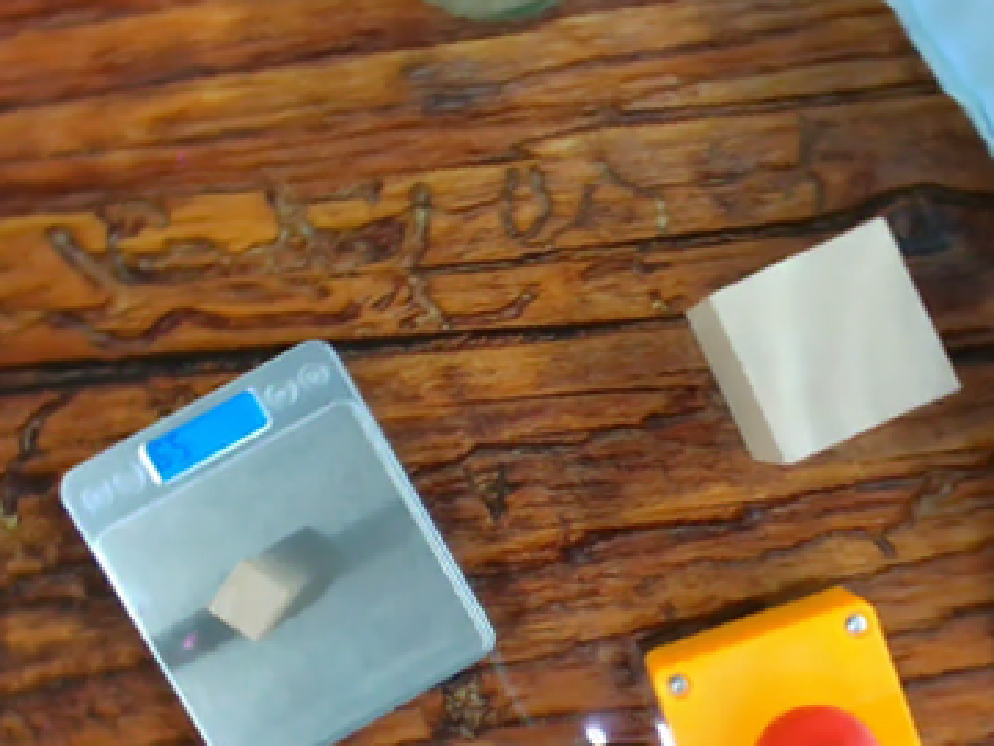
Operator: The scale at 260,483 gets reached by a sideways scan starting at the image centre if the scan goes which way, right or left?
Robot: left
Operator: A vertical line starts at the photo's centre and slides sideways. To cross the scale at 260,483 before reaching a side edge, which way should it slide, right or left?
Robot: left
